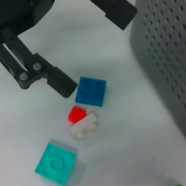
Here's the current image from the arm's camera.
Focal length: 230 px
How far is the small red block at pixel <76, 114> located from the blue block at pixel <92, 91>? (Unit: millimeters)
about 34mm
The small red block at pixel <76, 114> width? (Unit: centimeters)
about 1.5cm
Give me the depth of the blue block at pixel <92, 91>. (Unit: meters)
about 0.269m
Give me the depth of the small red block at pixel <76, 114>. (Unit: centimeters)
about 25.4cm
